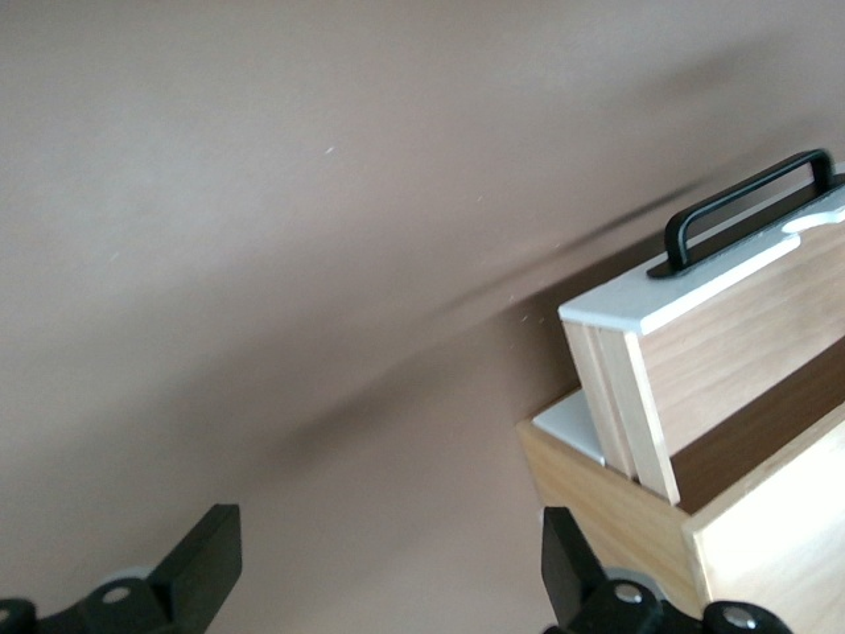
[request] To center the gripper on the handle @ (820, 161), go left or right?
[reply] right
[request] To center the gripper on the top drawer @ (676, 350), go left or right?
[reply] right
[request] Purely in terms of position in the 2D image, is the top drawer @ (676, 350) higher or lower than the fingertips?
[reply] higher
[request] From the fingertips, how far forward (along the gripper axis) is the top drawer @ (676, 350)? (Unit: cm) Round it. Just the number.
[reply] 26
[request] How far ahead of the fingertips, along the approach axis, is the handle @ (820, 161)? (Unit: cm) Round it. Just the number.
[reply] 25
